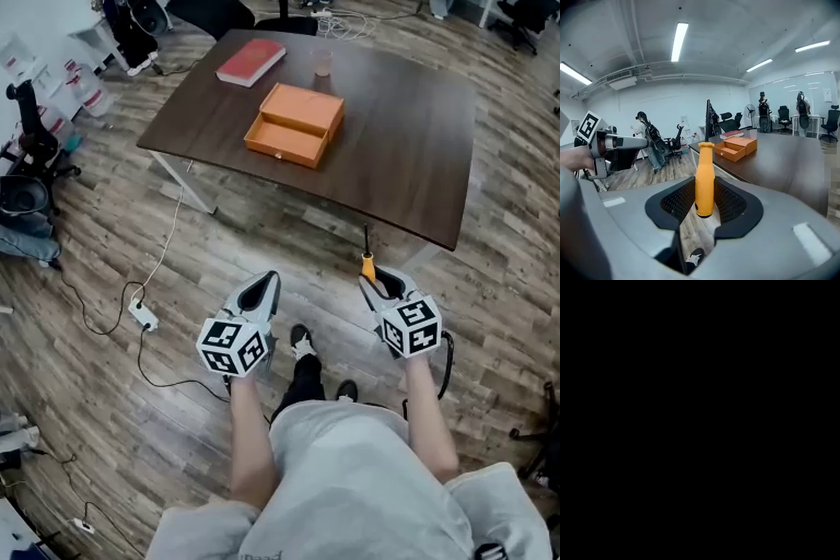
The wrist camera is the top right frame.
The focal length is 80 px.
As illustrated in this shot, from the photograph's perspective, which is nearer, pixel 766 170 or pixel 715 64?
pixel 766 170

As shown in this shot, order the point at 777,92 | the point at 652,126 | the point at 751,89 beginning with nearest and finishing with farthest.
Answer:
1. the point at 652,126
2. the point at 777,92
3. the point at 751,89

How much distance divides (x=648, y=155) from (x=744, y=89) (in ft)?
18.673

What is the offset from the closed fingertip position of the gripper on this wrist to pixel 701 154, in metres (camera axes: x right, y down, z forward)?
(0.001, -0.028, 0.010)

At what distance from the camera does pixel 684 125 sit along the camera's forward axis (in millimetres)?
3299

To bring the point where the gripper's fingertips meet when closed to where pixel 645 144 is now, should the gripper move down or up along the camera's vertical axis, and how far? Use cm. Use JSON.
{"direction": "up", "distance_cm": 3.7}

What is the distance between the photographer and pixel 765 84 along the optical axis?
2890 mm

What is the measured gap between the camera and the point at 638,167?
234.5 cm

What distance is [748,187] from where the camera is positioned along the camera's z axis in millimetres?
67

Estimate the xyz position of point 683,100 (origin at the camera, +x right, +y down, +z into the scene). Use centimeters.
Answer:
(-68.0, -160.2, 318.5)

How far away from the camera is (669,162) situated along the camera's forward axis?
2431mm

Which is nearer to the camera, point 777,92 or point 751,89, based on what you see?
point 777,92

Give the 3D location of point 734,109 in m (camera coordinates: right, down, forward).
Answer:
(1.828, -1.615, 3.983)

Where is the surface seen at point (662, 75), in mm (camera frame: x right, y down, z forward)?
(-1365, -2231, 2303)

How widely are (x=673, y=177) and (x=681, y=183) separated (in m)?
1.834

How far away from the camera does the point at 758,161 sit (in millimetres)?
411

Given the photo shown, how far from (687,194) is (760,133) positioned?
1120mm

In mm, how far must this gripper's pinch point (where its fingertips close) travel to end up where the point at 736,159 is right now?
432

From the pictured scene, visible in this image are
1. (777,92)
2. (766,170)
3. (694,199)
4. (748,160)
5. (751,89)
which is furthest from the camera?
(751,89)

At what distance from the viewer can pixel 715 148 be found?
0.642m

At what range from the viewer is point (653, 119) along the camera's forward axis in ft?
9.536

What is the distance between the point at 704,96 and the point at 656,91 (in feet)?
6.675

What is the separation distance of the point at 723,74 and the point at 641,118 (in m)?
3.900

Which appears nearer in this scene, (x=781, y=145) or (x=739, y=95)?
(x=781, y=145)

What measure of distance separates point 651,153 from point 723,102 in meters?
3.743

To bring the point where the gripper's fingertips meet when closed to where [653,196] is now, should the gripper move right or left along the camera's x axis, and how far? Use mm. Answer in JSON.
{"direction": "left", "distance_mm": 41}

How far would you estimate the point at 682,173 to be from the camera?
1.731 m
